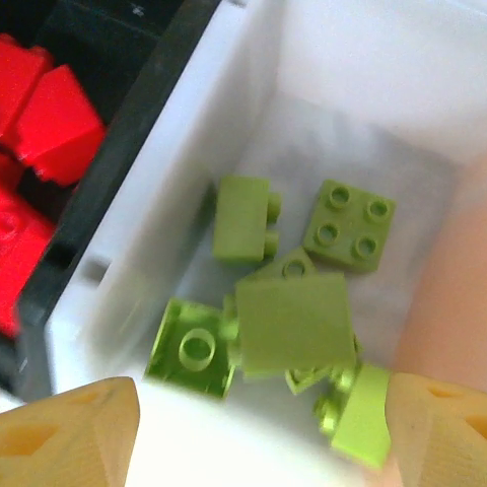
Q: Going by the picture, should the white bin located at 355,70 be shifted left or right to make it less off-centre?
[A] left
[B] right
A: A
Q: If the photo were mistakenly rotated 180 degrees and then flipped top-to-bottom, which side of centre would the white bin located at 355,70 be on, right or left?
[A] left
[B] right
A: A
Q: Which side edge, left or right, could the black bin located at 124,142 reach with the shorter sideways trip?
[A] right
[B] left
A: B
